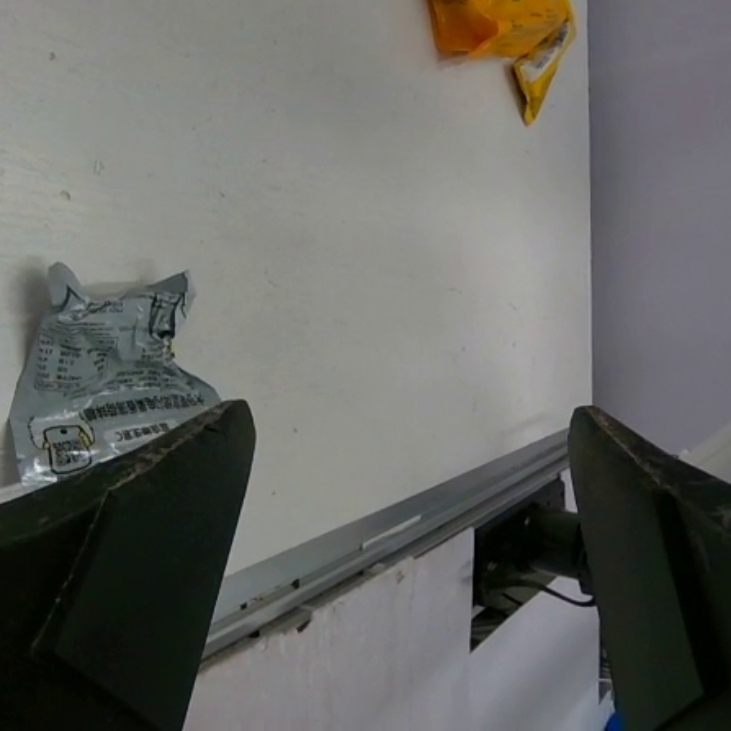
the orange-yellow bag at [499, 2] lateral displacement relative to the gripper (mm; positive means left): -54
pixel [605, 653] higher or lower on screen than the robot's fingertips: lower
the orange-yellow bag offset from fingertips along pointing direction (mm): 427
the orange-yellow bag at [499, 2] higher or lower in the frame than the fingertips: higher
